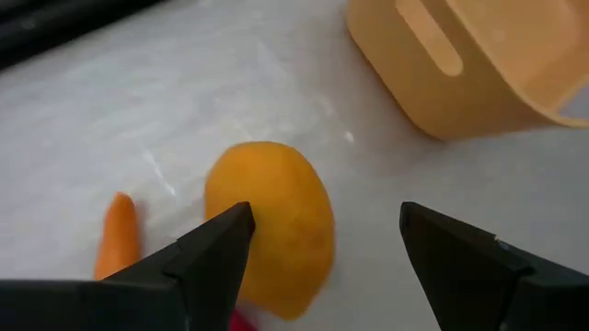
If a robot used the yellow-orange fruit seen at (270, 221)'s position as its estimate of where the slim orange pepper seen at (117, 233) is, which way would that estimate be off in the image, left or right? Return JSON.
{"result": "right"}
Put a dot at the midpoint of the slim orange pepper seen at (117, 233) and the yellow-orange fruit seen at (270, 221): is the slim orange pepper seen at (117, 233) to the dot's right or left? Return JSON.
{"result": "left"}
